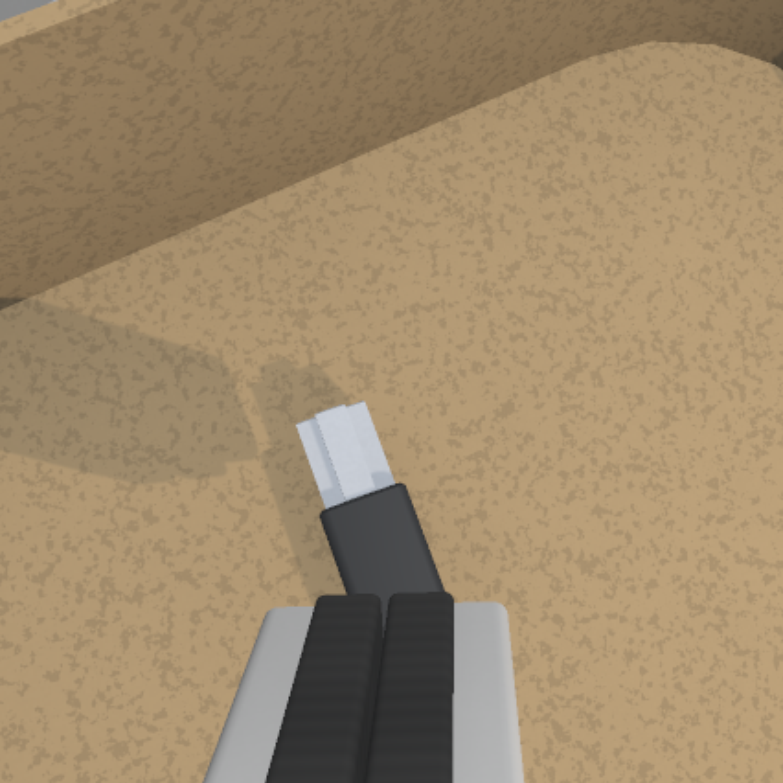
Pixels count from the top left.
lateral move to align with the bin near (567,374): 0.028 metres right
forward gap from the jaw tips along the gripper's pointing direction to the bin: 0.062 metres
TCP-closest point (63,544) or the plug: the plug
